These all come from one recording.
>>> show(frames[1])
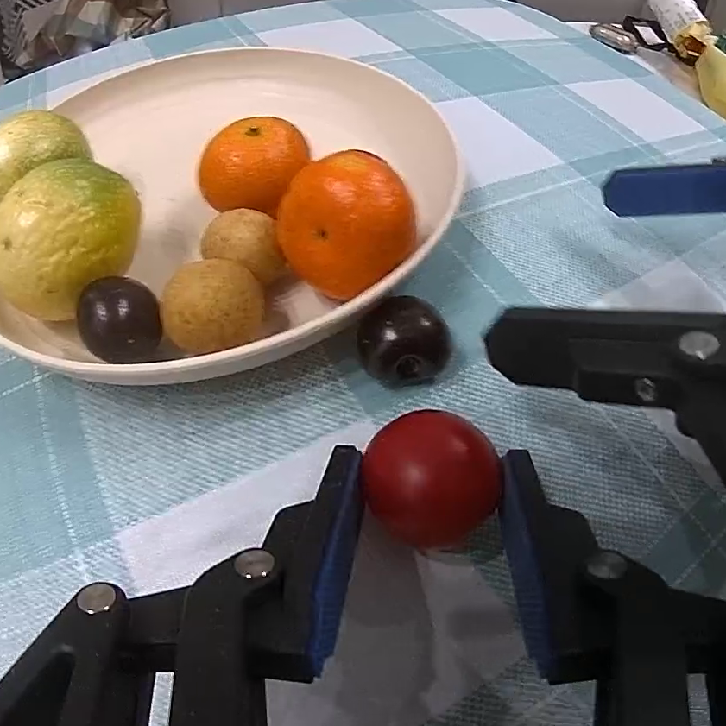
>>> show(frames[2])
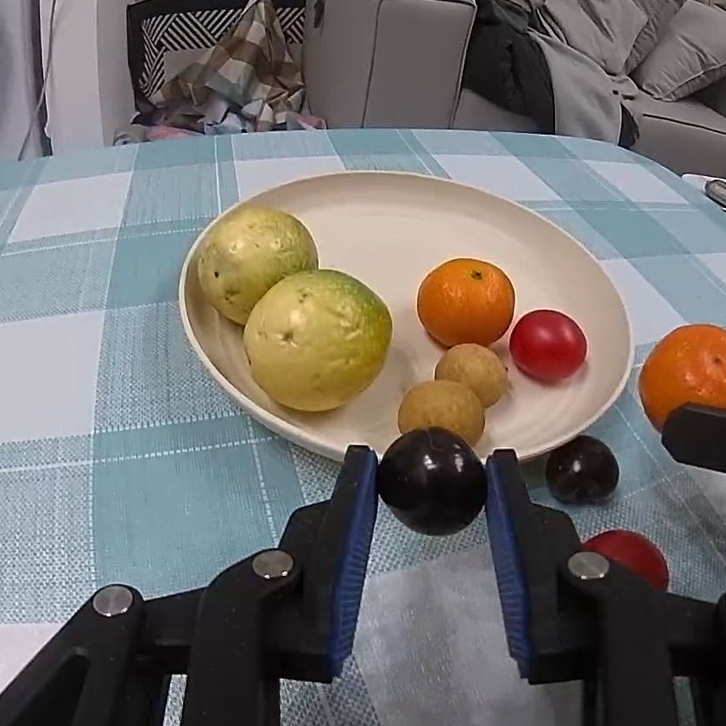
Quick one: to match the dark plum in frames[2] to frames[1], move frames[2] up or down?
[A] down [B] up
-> [B] up
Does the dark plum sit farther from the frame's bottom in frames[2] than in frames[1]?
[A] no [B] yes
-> [A] no
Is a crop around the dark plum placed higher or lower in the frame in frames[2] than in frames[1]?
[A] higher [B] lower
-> [B] lower
